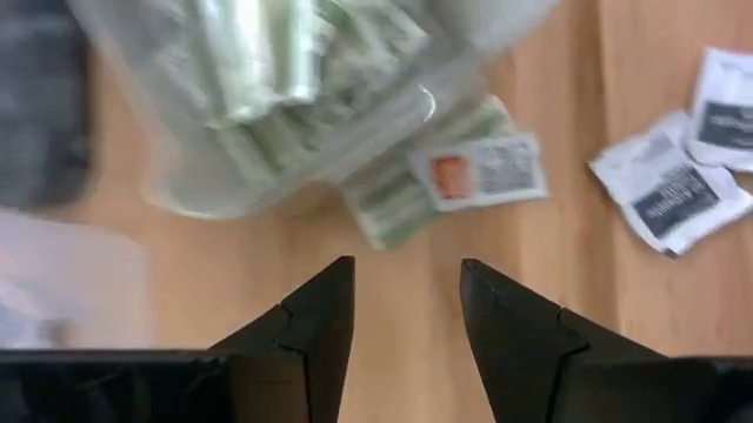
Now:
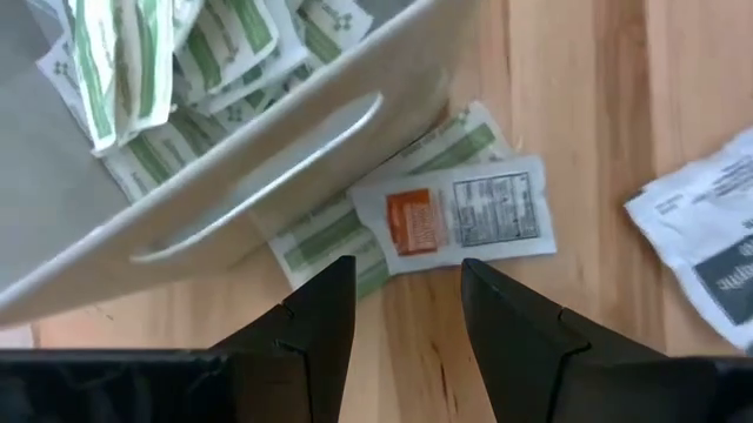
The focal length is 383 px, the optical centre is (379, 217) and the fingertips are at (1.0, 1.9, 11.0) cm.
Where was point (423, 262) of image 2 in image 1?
[458, 204]
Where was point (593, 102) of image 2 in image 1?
[569, 97]
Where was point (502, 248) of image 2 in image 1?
[511, 194]
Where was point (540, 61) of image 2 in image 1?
[534, 69]
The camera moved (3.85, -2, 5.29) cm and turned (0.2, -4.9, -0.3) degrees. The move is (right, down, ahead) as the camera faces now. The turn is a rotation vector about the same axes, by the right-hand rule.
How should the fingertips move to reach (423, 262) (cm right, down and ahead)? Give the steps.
Match in image 1: (458, 204)
Lens distortion: small
With the camera's turn undone = (458, 204) rotated by (-0.2, 4.9, 0.3) degrees = (493, 206)
Disparity in x = 493 - 423 = 70 px
Pixels from centre = 493 - 379 = 114 px
Depth = (focal length × move right - pixels from centre × move ahead) / disparity = (383 × 3.85 - 114 × 5.29) / 70 = (1474.55 - 603.06) / 70 = 871.49 / 70 = 12.4 cm
Right of the camera = (x - centre x) × depth / focal length = (423 - 379) × 12.4 / 383 = 1.4 cm
Down from the camera = (y - centre y) × depth / focal length = (262 - 217) × 12.4 / 383 = 1.5 cm
From the fingertips = (right, down, depth) - fingertips = (1.4, 1.5, 12.4) - (1.0, 1.9, 11.0) = (0.4, -0.4, 1.4) cm
Between the fingers? no
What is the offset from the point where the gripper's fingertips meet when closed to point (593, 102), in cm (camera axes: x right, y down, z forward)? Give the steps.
Match in image 1: (569, 97)
Lens distortion: small
With the camera's turn undone = (569, 97) rotated by (-0.2, 4.9, 0.3) degrees = (612, 94)
Disparity in x = 612 - 593 = 19 px
Pixels from centre = 612 - 379 = 233 px
Depth = (focal length × move right - pixels from centre × move ahead) / disparity = (383 × 3.85 - 233 × 5.29) / 19 = (1474.55 - 1232.57) / 19 = 241.98 / 19 = 12.7 cm
Right of the camera = (x - centre x) × depth / focal length = (593 - 379) × 12.7 / 383 = 7.1 cm
Down from the camera = (y - centre y) × depth / focal length = (102 - 217) × 12.7 / 383 = -3.8 cm
From the fingertips = (right, down, depth) - fingertips = (7.1, -3.8, 12.7) - (1.0, 1.9, 11.0) = (6.1, -5.7, 1.7) cm
Between the fingers? no
